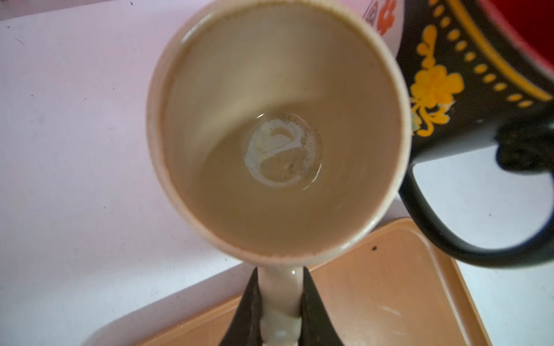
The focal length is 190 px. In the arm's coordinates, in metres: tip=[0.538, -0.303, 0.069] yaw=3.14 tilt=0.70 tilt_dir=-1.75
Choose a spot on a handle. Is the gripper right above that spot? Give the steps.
Handle: pixel (280, 281)
Going straight down, the gripper lands at: (267, 261)
Offset right in the picture ≈ -0.002 m
Offset up in the picture ≈ 0.007 m (measured in the arm's xy plane; from this camera angle, the point appears below the landing spot)
Picture right, in the arm's axes = (cos(yaw), sin(yaw)) = (cos(3.14), sin(3.14)) = (-1.000, 0.002)
Picture up, in the arm's axes = (-sin(yaw), cos(yaw)) = (-0.002, -1.000)
Move = offset right · picture right + offset up · picture up = -0.002 · (-1.000, 0.002) + 0.007 · (-0.002, -1.000) = (0.002, -0.007) m
Target = tip + move = (0.538, -0.303) + (0.002, -0.007) = (0.540, -0.310) m
Length of the move = √(0.002² + (-0.007)²) = 0.007 m
Lined up (within 0.02 m)? 0.007 < 0.02, so yes
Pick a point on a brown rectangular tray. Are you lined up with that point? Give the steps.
Brown rectangular tray: pixel (395, 296)
Going straight down, the gripper lands at: (267, 261)
Offset right in the picture ≈ 0.098 m
Offset up in the picture ≈ -0.026 m
Picture right, in the arm's axes = (cos(yaw), sin(yaw)) = (cos(3.14), sin(3.14)) = (-1.000, 0.002)
Picture up, in the arm's axes = (-sin(yaw), cos(yaw)) = (-0.002, -1.000)
Move = offset right · picture right + offset up · picture up = 0.098 · (-1.000, 0.002) + (-0.026) · (-0.002, -1.000) = (-0.098, 0.026) m
Target = tip + move = (0.538, -0.303) + (-0.098, 0.026) = (0.440, -0.277) m
Length of the move = √((-0.098)² + 0.026²) = 0.101 m
Lined up (within 0.02 m)? 0.101 ≥ 0.02, so no
